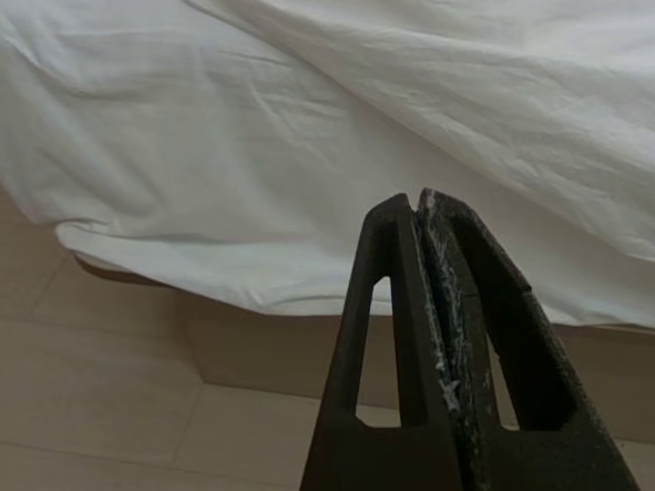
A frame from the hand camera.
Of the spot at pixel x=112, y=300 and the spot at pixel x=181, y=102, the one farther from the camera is the spot at pixel x=112, y=300.
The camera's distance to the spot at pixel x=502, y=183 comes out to 0.53 m.
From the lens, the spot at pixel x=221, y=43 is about 0.60 m away.
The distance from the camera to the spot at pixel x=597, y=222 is 0.52 m.
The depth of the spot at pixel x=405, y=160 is 0.61 m.
